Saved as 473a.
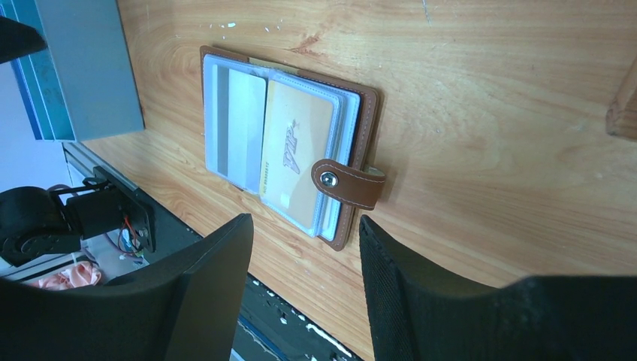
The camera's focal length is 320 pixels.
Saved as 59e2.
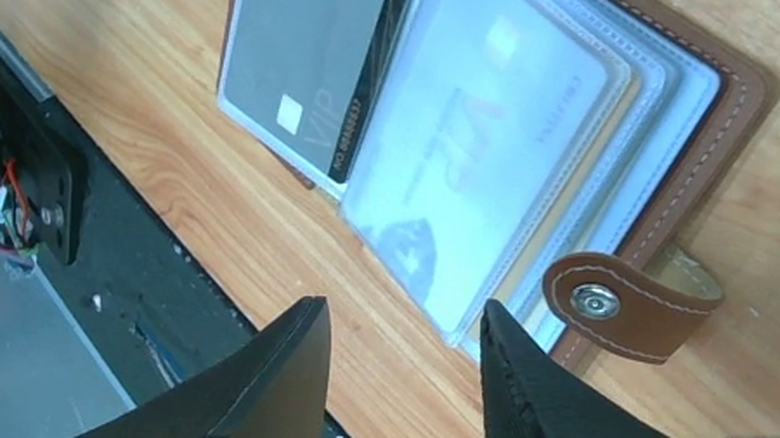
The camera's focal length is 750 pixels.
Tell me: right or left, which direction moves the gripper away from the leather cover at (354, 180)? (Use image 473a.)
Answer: Left
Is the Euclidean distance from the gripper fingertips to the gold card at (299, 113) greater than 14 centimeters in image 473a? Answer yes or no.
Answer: No
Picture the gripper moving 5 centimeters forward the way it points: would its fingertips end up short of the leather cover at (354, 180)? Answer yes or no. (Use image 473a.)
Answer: No
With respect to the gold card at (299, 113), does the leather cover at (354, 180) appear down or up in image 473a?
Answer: Down
